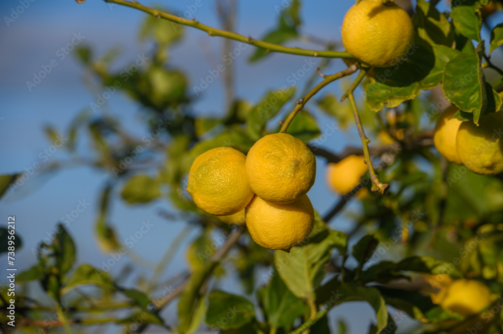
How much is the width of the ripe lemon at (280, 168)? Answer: 5.8 centimetres
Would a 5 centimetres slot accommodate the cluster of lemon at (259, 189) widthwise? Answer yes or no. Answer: No
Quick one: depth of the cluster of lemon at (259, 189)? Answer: 51.3 centimetres
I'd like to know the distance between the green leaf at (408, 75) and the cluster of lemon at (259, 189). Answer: 19.7 centimetres
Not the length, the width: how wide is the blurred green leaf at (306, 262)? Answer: 4.4 centimetres
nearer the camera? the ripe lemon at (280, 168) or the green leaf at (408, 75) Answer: The ripe lemon
